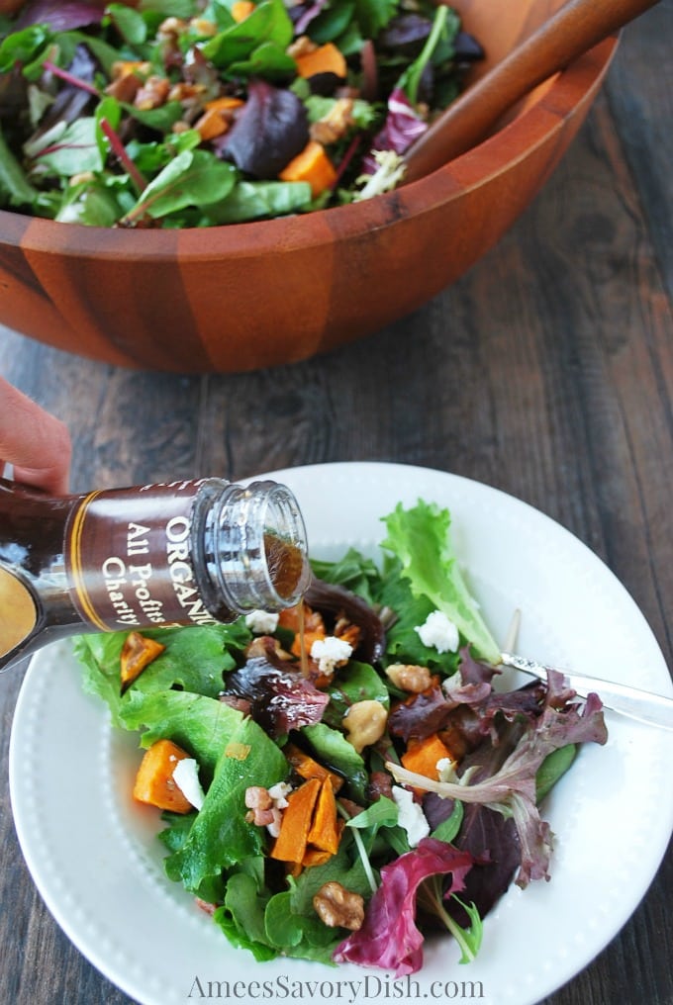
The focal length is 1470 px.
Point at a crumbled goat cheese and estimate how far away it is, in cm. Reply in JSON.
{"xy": [411, 815], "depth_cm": 50.3}
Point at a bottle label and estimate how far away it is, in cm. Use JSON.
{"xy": [135, 558], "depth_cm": 45.5}
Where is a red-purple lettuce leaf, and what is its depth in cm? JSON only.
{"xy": [525, 773], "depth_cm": 50.2}
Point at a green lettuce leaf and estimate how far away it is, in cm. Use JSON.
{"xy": [229, 810], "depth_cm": 49.4}
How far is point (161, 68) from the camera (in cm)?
66.3
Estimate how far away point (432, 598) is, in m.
0.552
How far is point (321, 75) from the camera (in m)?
0.657
